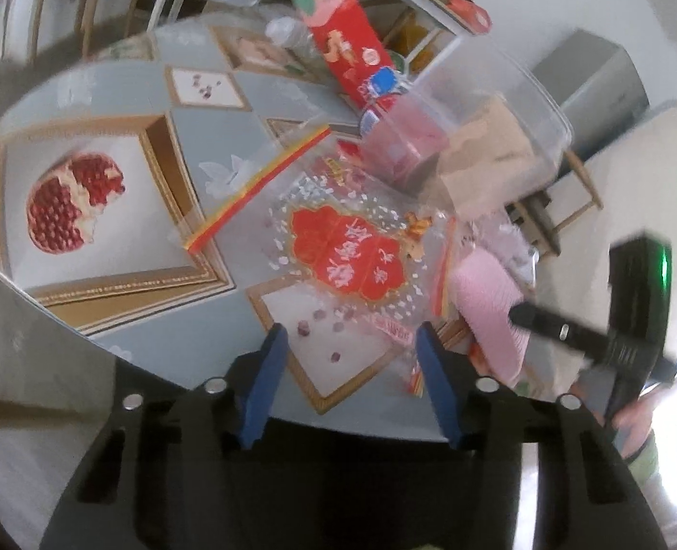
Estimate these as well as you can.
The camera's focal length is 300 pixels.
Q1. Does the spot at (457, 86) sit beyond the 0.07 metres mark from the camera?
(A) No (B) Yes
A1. (B) Yes

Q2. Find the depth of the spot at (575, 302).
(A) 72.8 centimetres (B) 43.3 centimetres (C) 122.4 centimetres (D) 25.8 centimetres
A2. (C) 122.4 centimetres

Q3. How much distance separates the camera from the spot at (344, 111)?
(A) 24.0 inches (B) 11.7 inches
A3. (B) 11.7 inches

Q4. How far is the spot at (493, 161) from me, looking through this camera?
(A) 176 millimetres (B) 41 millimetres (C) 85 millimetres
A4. (A) 176 millimetres

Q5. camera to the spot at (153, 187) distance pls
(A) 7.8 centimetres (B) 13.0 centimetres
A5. (B) 13.0 centimetres

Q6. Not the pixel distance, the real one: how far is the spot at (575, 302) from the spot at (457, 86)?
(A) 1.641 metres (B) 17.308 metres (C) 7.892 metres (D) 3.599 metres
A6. (A) 1.641 metres

